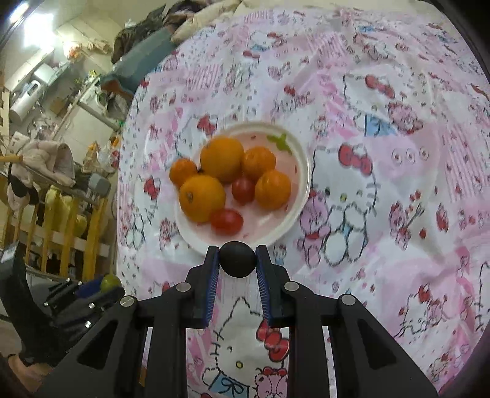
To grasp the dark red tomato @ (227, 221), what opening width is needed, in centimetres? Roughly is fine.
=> 4 centimetres
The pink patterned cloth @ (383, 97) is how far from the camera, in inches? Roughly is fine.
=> 7 inches
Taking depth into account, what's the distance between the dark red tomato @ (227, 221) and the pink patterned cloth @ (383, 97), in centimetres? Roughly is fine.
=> 29 centimetres
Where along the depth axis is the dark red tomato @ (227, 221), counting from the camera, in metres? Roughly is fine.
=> 0.22 metres
